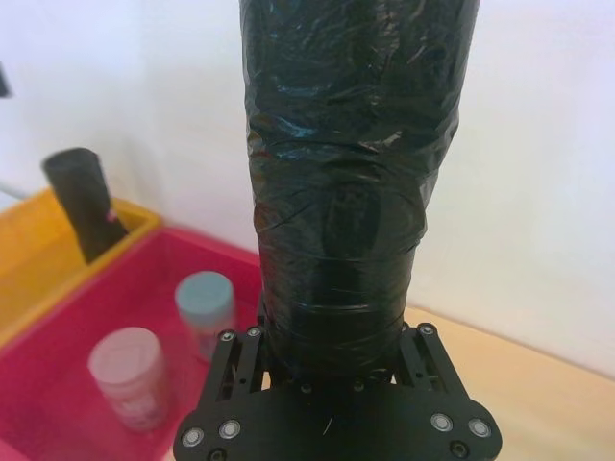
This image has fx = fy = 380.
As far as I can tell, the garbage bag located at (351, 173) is 8.8 cm from the camera.
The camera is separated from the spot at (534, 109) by 21.9 cm.
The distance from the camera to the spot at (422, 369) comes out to 13.0 cm.
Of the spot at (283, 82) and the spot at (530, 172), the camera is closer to the spot at (283, 82).
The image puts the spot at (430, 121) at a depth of 8.6 cm.
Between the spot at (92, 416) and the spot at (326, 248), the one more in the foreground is the spot at (326, 248).
